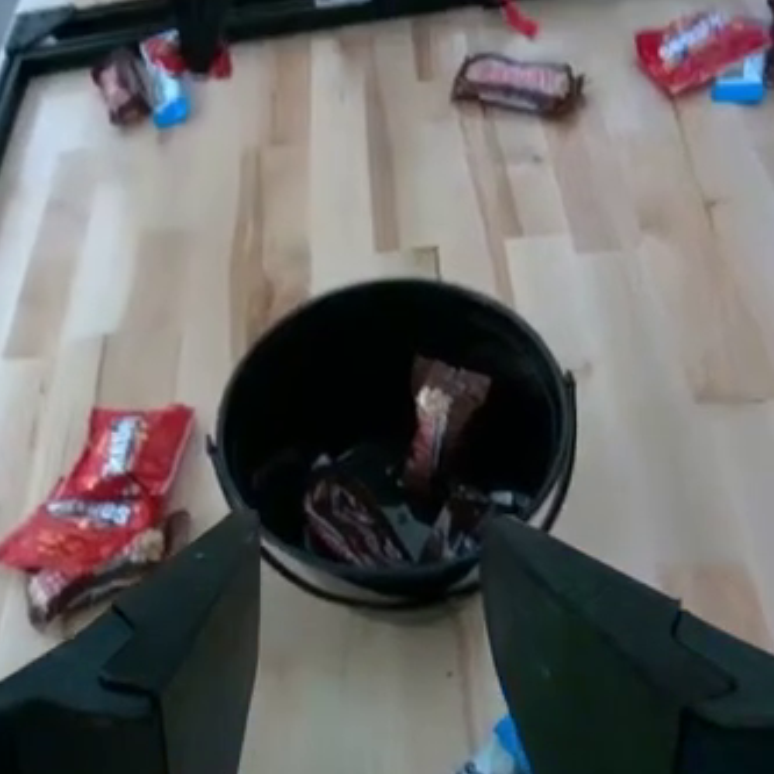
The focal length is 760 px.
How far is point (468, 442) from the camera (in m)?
0.381
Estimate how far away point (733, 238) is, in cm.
47.6
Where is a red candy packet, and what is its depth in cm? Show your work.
Position in the image: (703, 45)
Edges: (641, 68), (765, 28)
Size in pixels = sqrt((765 - 641)**2 + (68 - 28)**2) = 130 px
True size ~ 9.1 cm
Distance from the camera = focal length * true size / size in pixels = 760 * 9.1 / 130 = 53.2 cm
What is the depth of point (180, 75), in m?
0.667
